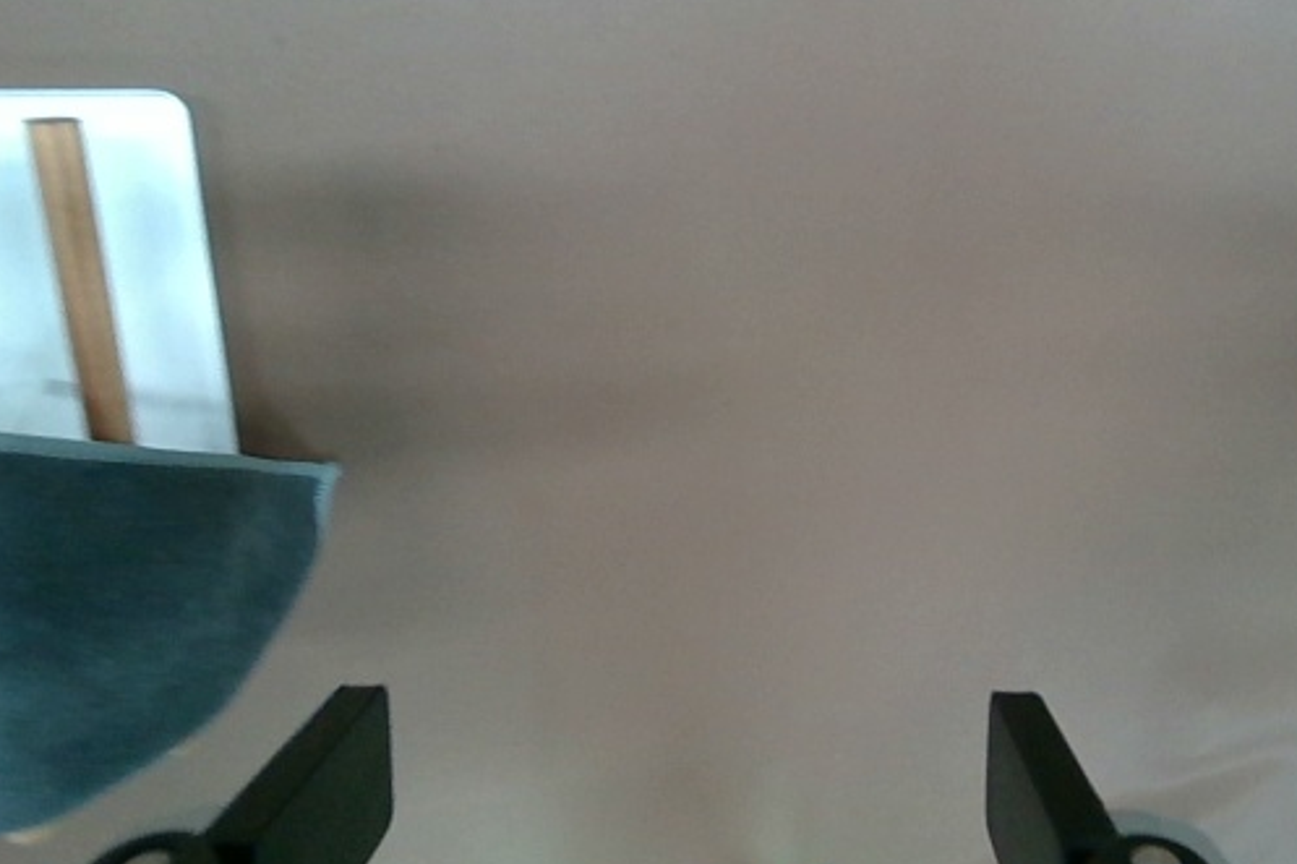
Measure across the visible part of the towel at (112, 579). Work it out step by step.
Physical size ≈ 12.0 cm
Edges: (90, 798), (126, 448)
Size in pixels = √((126 - 90)² + (798 - 448)²) = 352 px
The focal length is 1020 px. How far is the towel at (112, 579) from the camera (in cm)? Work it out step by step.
Depth = focal length × physical size / size in pixels = 1020 × 12.0 / 352 = 34.8 cm
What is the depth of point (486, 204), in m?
0.467
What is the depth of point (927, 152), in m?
0.551
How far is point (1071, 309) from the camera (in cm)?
62.7
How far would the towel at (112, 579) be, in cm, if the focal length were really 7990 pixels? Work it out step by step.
Depth = focal length × physical size / size in pixels = 7990 × 12.0 / 352 = 272.4 cm
